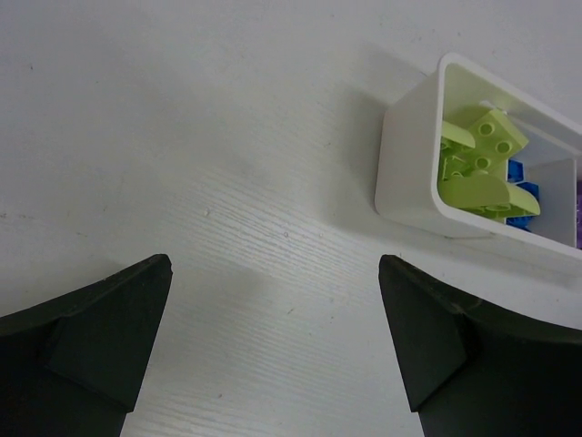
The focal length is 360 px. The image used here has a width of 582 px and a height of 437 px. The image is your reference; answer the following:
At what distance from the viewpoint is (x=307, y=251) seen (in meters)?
0.217

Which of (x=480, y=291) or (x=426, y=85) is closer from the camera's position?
(x=426, y=85)

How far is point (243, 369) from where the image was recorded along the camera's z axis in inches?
7.55

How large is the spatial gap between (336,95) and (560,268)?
0.242 metres

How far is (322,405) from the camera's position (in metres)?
0.210

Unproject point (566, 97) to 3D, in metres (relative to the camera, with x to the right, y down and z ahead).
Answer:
(0.288, -0.132, 0.370)

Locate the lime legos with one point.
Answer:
(477, 165)

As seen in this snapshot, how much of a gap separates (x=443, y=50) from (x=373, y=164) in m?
0.132

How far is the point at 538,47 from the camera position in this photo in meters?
0.357

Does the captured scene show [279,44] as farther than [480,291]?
No

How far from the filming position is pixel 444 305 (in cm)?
9.1

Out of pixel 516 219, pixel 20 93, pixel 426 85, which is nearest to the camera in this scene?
pixel 20 93

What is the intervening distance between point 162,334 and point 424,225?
16.8 cm

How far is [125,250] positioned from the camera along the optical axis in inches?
6.81

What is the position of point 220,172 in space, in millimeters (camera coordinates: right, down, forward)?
(-41, -28, 198)

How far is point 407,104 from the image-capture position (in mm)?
225

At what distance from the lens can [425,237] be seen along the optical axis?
0.852 ft

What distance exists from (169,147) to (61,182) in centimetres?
5.3
